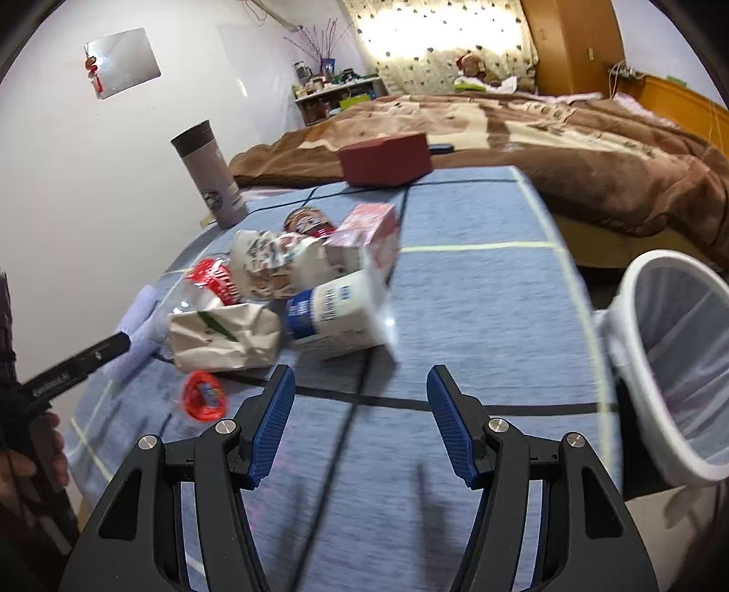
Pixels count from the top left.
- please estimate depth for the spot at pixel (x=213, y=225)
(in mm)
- 497 mm from the camera.
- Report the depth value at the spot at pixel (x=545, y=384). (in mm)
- It's 138 mm away.
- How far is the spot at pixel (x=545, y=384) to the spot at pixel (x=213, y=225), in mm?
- Estimated: 576 mm.
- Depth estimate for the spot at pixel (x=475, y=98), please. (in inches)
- Close to 41.9 in.
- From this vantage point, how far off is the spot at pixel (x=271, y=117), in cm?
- Depth: 164.5 cm.
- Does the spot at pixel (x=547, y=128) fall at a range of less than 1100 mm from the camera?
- Yes
